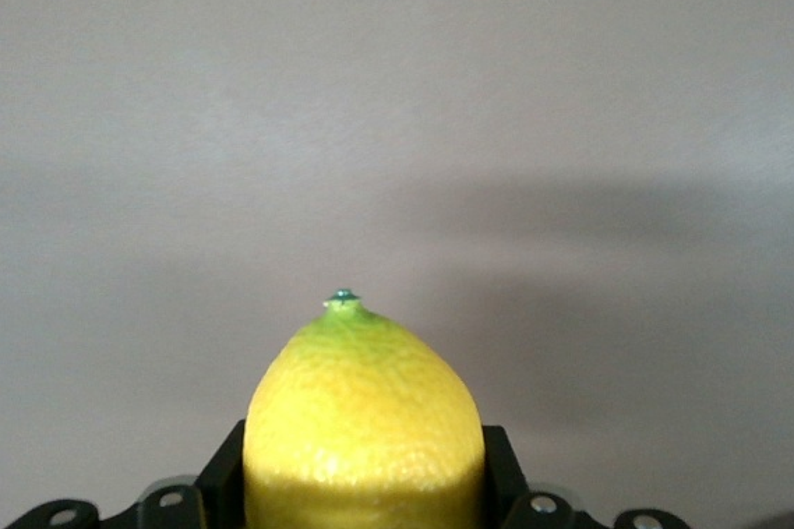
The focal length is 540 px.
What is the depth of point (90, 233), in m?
0.298
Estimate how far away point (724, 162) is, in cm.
26.7
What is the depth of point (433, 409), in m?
0.120
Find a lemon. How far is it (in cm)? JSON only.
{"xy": [364, 447], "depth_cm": 11.0}
